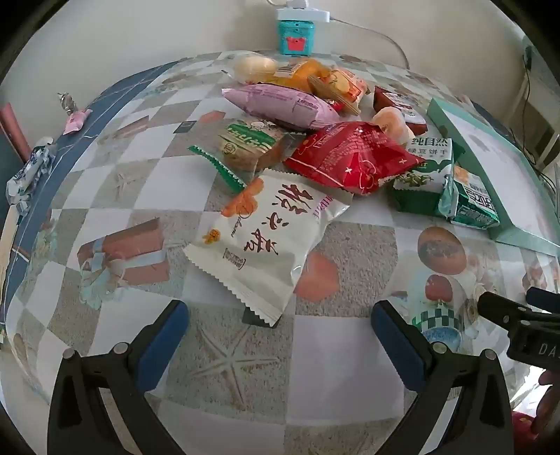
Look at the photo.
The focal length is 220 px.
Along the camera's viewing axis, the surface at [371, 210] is 14.4 centimeters out.
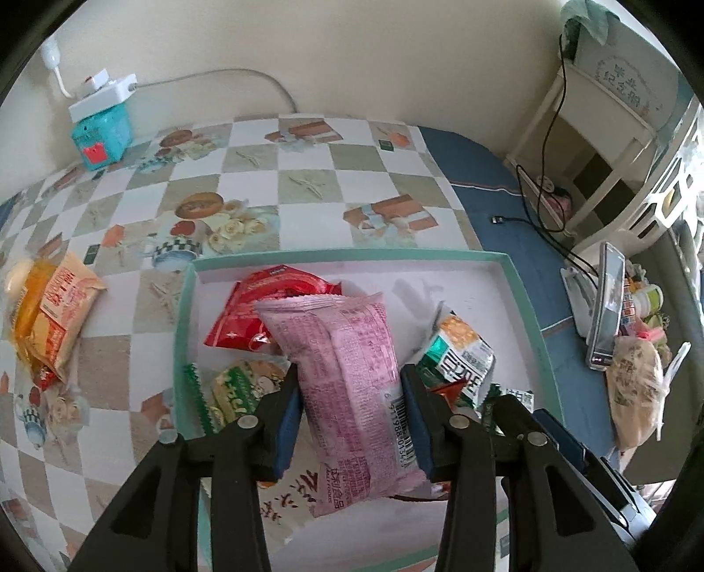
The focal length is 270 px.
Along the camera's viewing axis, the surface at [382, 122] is 35.5 centimeters out.
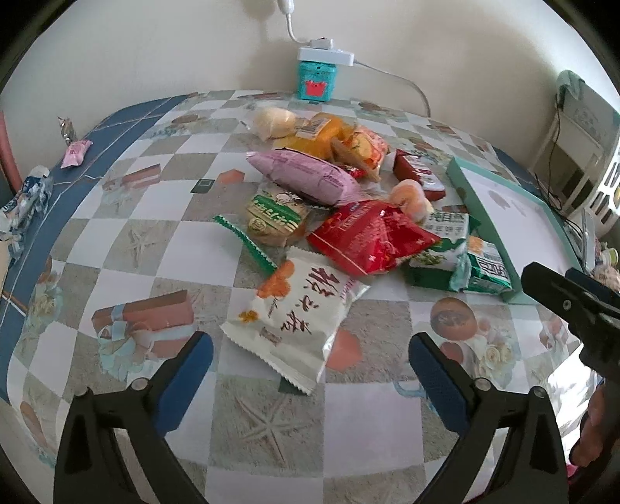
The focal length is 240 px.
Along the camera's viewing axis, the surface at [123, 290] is 14.9 centimeters out.
